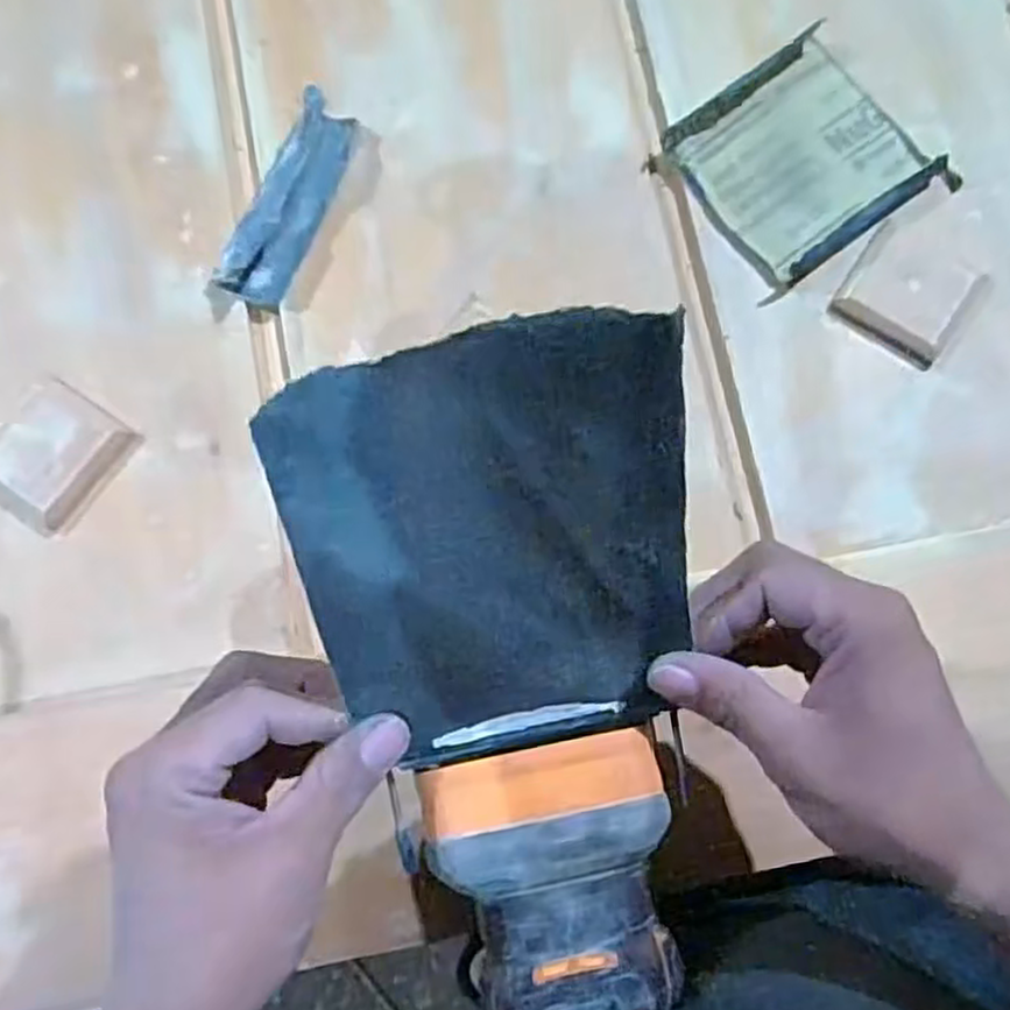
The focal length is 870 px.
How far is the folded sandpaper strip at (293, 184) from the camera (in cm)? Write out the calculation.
Edges: (321, 92), (222, 291)
Real size ≈ 11.3 cm
Apparent size = √((321 − 222)² + (291 − 92)²) = 222 px
Distance from the camera = focal length × real size / apparent size = 870 × 11.3 / 222 = 44.3 cm
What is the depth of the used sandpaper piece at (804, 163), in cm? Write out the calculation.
Edges: (762, 303), (950, 168)
Real size ≈ 12.1 cm
Apparent size = √((950 − 762)² + (303 − 168)²) = 231 px
Distance from the camera = focal length × real size / apparent size = 870 × 12.1 / 231 = 45.6 cm
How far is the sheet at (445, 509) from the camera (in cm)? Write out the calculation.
Edges: (474, 326), (474, 758)
Real size ≈ 12.7 cm
Apparent size = 758 − 326 = 432 px
Distance from the camera = focal length × real size / apparent size = 870 × 12.7 / 432 = 25.6 cm
